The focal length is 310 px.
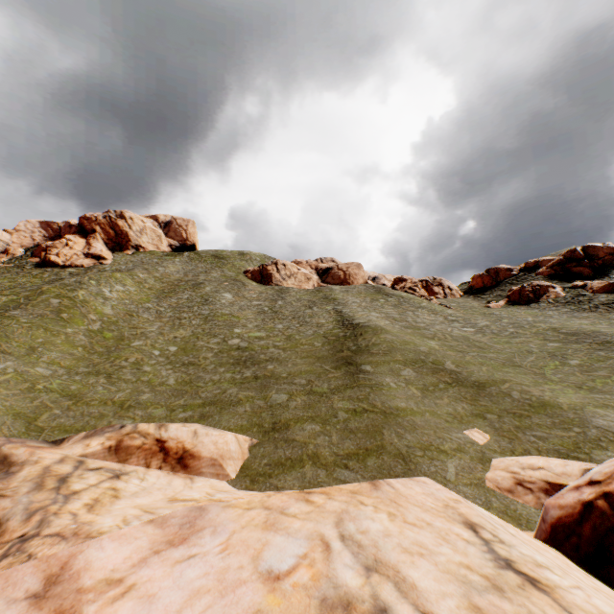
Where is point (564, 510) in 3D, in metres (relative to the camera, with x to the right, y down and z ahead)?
(5.01, 3.97, 5.97)

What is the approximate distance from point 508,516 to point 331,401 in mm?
9370

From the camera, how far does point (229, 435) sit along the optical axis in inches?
520

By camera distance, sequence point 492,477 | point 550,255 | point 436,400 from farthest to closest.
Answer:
point 550,255, point 436,400, point 492,477

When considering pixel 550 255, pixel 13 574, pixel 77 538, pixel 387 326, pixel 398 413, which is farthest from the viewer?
pixel 550 255

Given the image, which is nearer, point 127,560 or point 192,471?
point 127,560

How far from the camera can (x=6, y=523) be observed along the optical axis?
7082 mm

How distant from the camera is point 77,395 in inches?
770

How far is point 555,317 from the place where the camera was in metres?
35.6

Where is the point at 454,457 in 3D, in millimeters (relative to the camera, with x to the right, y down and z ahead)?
(5876, 5991, 12250)

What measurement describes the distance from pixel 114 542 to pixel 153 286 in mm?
51534

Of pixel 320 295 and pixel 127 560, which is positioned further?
pixel 320 295

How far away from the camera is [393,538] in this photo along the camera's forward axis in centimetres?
338

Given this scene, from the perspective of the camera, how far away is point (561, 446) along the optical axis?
12.7 metres

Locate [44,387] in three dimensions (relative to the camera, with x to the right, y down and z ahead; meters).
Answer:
(-16.84, 5.14, 19.70)

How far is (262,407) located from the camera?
17953 mm

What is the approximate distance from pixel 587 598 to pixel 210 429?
13399 millimetres

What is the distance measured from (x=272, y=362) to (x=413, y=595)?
22733 mm

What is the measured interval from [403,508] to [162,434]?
36.3ft

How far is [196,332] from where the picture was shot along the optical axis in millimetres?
33062

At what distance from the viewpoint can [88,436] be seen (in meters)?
12.2

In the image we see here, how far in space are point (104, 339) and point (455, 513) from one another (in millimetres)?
32137

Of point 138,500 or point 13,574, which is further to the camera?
point 138,500
